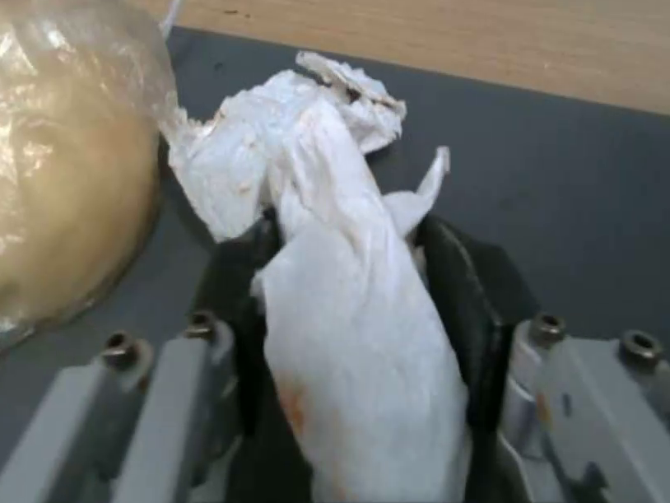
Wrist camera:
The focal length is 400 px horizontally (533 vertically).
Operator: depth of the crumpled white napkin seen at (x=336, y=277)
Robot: The crumpled white napkin seen at (x=336, y=277) sits 103 mm from the camera.
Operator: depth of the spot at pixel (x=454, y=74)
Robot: The spot at pixel (x=454, y=74) sits 202 mm from the camera.
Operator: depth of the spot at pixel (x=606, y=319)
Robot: The spot at pixel (x=606, y=319) sits 129 mm from the camera.
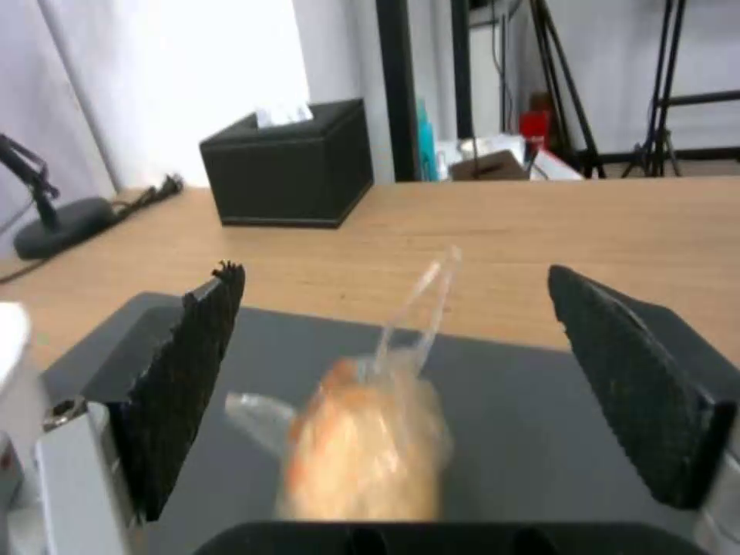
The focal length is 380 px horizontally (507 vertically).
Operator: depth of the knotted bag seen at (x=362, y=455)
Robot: The knotted bag seen at (x=362, y=455) sits 180 mm from the camera.
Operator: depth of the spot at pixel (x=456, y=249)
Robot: The spot at pixel (x=456, y=249) sits 389 mm from the camera.
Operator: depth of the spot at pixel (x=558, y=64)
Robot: The spot at pixel (x=558, y=64) sits 2272 mm from the camera.
